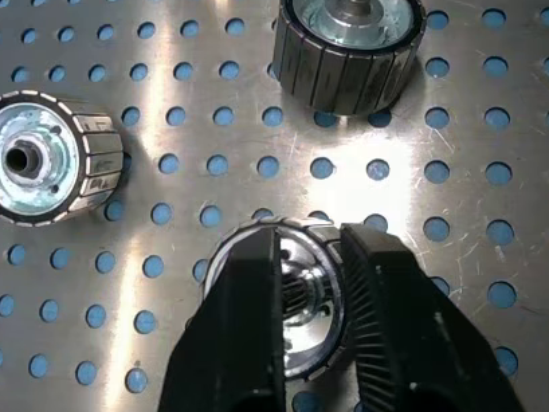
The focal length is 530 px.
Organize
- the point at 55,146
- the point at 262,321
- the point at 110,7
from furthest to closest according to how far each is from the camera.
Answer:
the point at 110,7 → the point at 55,146 → the point at 262,321

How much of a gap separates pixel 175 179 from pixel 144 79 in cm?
3.5

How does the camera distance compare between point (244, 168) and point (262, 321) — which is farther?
point (244, 168)

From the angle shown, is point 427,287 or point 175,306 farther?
point 175,306

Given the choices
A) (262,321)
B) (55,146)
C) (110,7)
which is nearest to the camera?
(262,321)

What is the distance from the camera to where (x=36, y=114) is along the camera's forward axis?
0.140 m

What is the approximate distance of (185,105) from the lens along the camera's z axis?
158 mm

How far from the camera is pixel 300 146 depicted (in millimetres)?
147

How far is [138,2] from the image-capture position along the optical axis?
6.70 inches

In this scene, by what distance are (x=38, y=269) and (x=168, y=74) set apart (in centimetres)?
7.1

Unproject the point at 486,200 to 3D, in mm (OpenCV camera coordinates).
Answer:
(54, -1, 136)

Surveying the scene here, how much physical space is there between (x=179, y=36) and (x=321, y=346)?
10.4 cm

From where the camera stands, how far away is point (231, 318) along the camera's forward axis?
7.4cm

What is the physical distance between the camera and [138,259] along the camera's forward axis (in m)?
0.151

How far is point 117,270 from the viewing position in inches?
5.97

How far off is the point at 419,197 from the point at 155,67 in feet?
0.292

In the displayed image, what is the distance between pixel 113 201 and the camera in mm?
157

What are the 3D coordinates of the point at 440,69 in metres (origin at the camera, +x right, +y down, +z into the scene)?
(0.046, -0.038, 0.146)

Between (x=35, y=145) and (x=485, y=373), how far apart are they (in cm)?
12.2

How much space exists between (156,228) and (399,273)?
88 mm

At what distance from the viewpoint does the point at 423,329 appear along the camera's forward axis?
72 mm

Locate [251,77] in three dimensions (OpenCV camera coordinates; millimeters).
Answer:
(-7, -38, 155)
